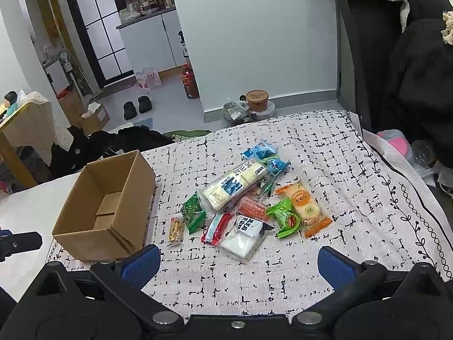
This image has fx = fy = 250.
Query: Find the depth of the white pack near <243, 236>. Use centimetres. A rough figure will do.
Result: About 37 cm.
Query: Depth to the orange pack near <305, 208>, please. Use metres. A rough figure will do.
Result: About 0.38 m.
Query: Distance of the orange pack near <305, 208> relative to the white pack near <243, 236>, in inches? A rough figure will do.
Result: About 4 in.
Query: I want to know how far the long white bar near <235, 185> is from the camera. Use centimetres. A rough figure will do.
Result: About 42 cm.
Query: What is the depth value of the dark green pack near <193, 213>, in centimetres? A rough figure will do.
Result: About 41 cm.
